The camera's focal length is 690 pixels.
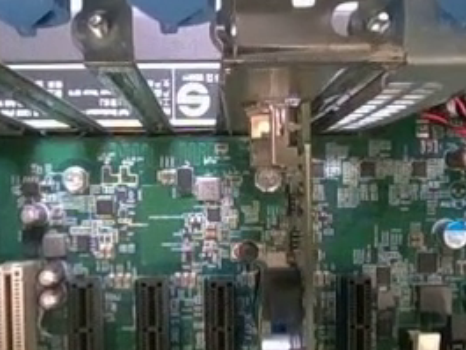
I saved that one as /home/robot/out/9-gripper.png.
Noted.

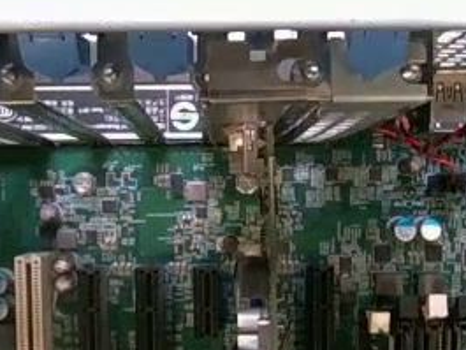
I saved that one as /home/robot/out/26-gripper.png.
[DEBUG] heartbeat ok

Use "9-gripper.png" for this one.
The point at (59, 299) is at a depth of 8 inches.
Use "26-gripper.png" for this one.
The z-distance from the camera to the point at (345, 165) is 10 inches.
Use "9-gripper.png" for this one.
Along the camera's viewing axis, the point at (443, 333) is 8 inches out.
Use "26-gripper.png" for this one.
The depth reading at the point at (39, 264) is 9 inches.
